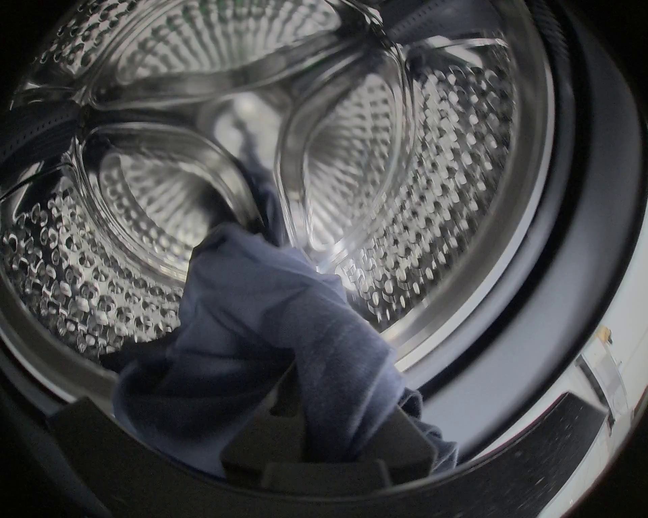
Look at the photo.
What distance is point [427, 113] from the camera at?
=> Approximately 197 mm.
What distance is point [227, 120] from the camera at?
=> Approximately 144 mm.
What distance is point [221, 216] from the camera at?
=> Approximately 212 mm.
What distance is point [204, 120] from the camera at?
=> Approximately 136 mm.
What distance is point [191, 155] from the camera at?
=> Approximately 155 mm.
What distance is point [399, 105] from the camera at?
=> Approximately 212 mm.
